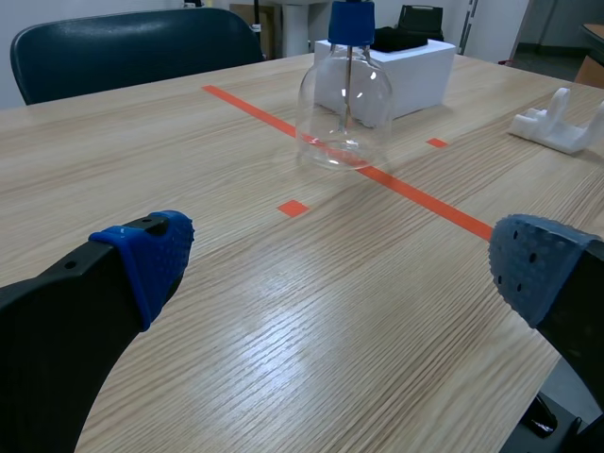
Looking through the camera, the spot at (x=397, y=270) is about 10.4 inches away.
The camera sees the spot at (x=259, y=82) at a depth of 22.8 inches.
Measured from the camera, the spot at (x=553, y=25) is 135.2 inches away.
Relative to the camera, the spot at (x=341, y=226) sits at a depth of 11.8 inches.
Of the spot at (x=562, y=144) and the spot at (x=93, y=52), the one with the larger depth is the spot at (x=93, y=52).
